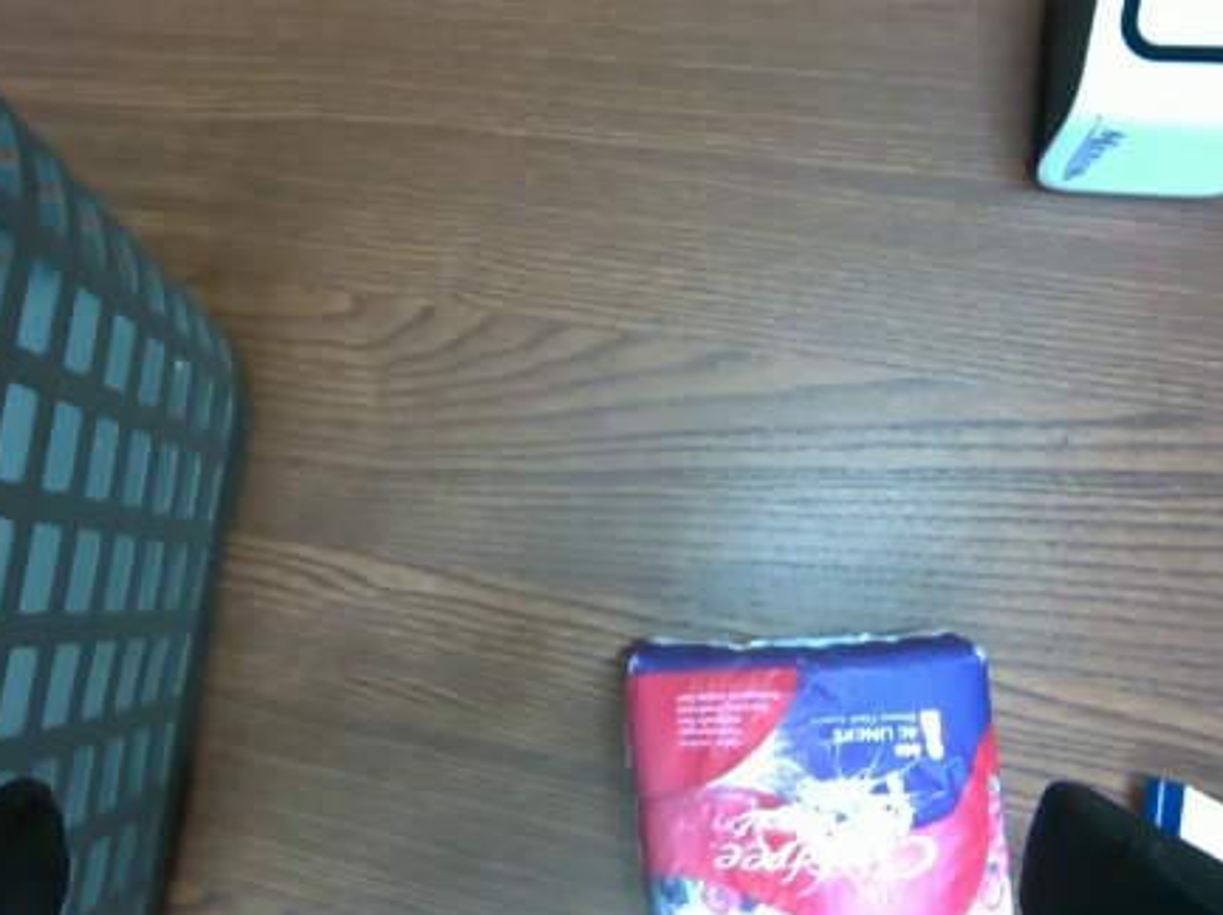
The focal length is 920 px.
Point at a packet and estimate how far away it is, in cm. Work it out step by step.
Position in the image: (823, 842)
Edges: (642, 818), (1000, 809)
Span in pixels = √((1000 − 642)² + (818 − 809)²) = 358 px
Actual span ≈ 13.0 cm
Depth = focal length × actual span / span in pixels = 920 × 13.0 / 358 = 33.4 cm
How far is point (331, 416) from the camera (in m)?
0.439
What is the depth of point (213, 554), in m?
0.411
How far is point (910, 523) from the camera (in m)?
0.397
